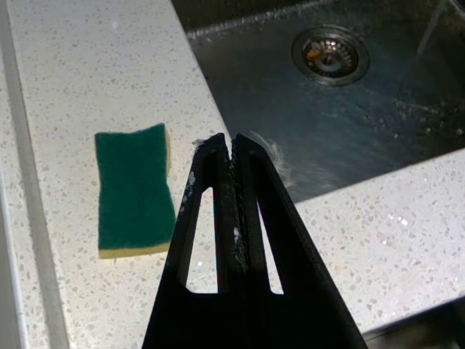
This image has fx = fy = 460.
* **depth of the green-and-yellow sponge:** 13 inches.
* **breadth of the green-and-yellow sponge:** 2 inches.
